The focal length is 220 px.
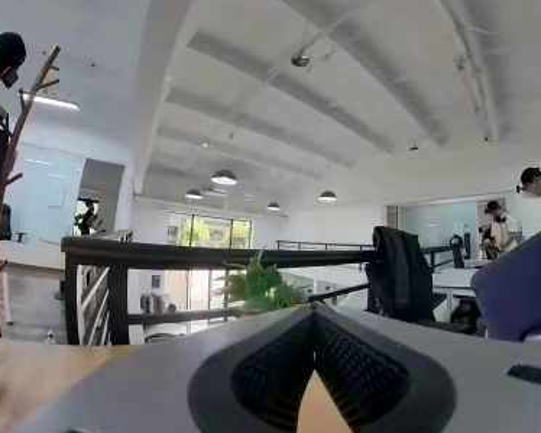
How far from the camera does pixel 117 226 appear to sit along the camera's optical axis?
4.228m

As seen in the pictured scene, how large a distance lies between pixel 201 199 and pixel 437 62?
618.4 centimetres

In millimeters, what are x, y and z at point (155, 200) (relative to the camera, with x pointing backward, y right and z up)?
(-5871, -3180, 403)

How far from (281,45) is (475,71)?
2723 mm

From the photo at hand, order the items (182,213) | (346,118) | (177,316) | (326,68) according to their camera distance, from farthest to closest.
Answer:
(182,213), (346,118), (326,68), (177,316)

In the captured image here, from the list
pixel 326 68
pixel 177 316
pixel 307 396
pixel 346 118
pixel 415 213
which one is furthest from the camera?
pixel 415 213

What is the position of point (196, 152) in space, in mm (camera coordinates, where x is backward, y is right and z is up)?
(-5585, -1979, 1634)

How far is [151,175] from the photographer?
6097 mm

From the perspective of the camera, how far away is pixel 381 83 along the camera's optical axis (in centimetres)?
258.3

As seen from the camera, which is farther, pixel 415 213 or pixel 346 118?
pixel 415 213

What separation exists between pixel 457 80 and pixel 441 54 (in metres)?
0.670

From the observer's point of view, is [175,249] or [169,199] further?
[169,199]

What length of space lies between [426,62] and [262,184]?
5116 millimetres

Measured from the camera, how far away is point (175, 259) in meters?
0.702

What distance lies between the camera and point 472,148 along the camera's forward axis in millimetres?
3537

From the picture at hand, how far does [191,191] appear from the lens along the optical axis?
6188 mm

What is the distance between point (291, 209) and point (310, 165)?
1.368m

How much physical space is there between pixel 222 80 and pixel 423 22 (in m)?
3.046

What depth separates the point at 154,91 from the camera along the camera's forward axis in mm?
1621

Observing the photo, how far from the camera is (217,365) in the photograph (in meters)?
0.062

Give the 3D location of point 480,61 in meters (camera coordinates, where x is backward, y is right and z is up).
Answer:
(-1.590, 2.601, 1.987)

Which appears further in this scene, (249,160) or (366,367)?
(249,160)

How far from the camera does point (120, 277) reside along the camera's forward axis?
0.629m
